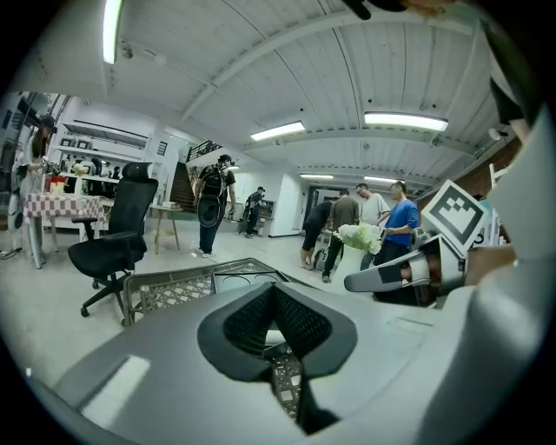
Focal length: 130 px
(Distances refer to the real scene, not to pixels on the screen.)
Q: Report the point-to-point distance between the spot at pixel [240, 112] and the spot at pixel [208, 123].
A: 1.07 meters.
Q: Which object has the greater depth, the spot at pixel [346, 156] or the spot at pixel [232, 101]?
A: The spot at pixel [346, 156].
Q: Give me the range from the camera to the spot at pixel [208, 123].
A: 2.68 meters.
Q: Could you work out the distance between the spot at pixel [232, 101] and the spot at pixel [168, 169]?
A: 4.03 meters.
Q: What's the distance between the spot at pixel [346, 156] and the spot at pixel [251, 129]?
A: 2.67 meters.
